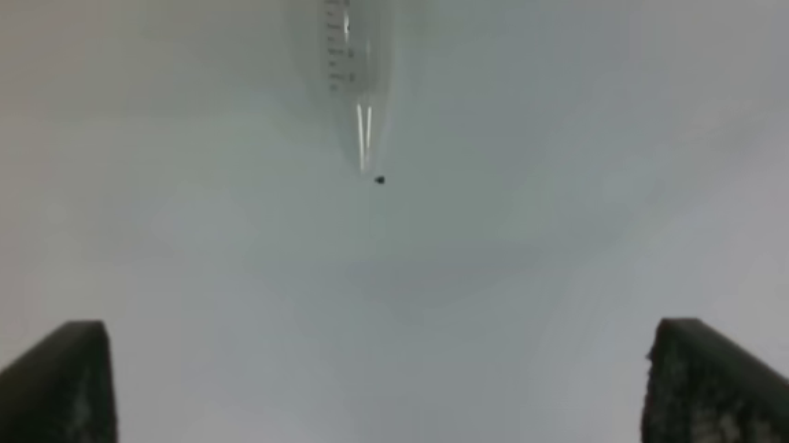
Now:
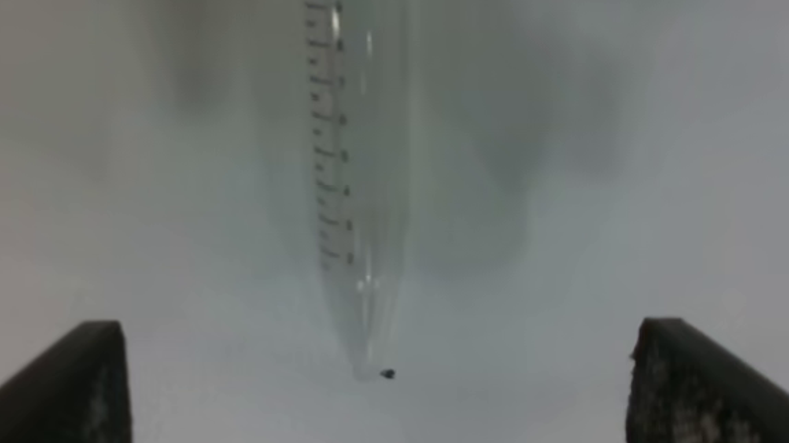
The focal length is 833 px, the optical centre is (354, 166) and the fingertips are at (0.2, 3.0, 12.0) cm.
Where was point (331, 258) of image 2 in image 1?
[337, 80]
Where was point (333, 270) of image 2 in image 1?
[338, 90]
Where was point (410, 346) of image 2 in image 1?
[403, 153]
